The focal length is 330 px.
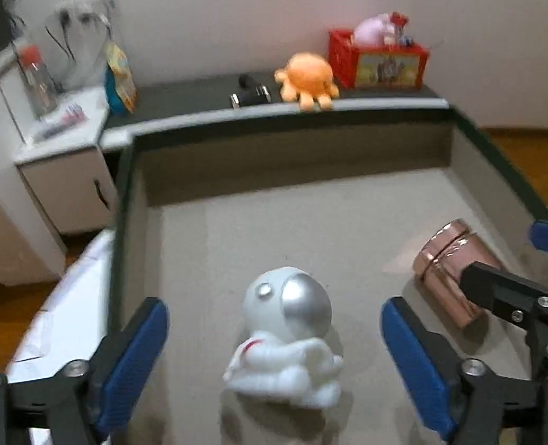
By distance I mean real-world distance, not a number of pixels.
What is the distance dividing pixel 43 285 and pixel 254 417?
1168mm

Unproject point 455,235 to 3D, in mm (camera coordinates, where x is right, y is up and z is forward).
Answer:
(108, -8, 173)

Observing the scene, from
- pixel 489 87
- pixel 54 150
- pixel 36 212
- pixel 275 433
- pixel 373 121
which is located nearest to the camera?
pixel 275 433

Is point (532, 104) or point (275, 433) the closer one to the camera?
point (275, 433)

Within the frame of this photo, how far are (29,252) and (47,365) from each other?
0.94 meters

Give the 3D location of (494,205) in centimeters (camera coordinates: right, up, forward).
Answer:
(18.2, 1.3, 22.5)

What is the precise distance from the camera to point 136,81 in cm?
103.7

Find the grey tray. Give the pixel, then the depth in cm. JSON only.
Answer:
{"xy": [131, 204], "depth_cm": 18.6}

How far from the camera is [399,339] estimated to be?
9.3 centimetres

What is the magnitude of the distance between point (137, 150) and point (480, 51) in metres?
1.68

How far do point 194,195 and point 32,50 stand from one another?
1033mm

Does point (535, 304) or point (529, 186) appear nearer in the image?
point (535, 304)

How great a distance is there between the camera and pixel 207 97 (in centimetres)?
97.4

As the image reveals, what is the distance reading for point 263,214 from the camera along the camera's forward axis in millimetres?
235

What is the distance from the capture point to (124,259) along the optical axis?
0.16 m

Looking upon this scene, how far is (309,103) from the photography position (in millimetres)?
921

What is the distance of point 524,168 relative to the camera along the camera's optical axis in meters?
1.44

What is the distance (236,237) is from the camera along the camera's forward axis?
0.22 m
